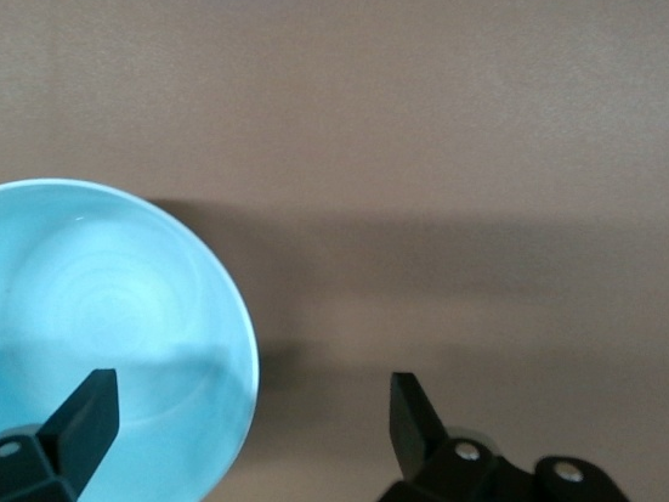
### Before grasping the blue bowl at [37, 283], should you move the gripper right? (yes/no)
no

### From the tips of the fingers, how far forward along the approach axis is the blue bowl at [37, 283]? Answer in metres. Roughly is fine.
0.02

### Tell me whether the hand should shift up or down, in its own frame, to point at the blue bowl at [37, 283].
up

